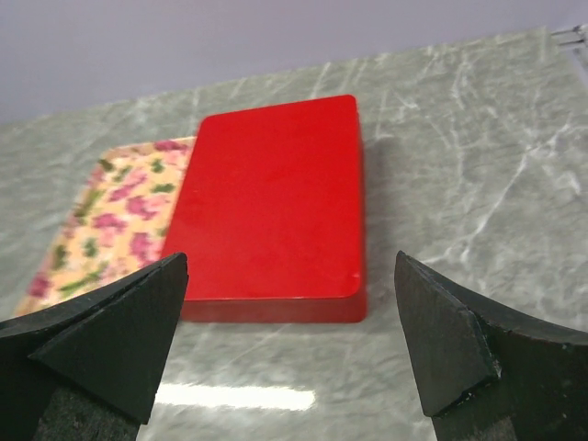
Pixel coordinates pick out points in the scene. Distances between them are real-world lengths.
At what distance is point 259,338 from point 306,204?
140mm

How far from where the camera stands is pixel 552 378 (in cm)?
5.4

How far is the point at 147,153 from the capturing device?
1.866 ft

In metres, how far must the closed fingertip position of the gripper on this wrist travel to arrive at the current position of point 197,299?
0.20

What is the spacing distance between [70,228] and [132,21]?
342 mm

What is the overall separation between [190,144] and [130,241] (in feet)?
0.56

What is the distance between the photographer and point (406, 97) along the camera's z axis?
1.673 ft

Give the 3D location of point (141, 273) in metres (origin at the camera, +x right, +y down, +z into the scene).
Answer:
(-0.052, 0.018, 0.118)

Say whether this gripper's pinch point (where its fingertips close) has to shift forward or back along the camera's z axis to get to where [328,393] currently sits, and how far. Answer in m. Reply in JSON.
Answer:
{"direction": "forward", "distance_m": 0.162}

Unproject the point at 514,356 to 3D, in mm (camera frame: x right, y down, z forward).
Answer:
(38, 24, 63)

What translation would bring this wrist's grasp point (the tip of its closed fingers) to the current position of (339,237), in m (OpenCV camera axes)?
(0.039, -0.001, 0.172)

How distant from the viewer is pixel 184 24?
573 millimetres

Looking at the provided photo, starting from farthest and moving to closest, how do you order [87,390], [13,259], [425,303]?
[13,259] → [425,303] → [87,390]

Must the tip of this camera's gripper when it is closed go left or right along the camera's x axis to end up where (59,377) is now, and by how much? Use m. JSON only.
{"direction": "left", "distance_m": 0.044}

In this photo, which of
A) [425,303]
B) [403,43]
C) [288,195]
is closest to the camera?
[425,303]

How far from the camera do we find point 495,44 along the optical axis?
532 mm

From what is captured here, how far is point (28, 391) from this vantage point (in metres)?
0.07

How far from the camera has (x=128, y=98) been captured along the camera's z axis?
2.283 feet

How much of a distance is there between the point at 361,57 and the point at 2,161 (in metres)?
0.69

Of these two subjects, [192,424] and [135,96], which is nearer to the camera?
[192,424]

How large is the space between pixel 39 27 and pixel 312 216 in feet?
1.98

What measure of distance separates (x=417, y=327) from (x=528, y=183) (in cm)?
34.7

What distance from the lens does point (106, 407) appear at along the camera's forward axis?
0.09 meters

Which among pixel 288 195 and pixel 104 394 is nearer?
pixel 104 394

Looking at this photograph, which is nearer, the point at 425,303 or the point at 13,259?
the point at 425,303

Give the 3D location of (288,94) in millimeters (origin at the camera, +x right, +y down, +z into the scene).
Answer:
(-21, -200, 581)

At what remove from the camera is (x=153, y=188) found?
1.693ft
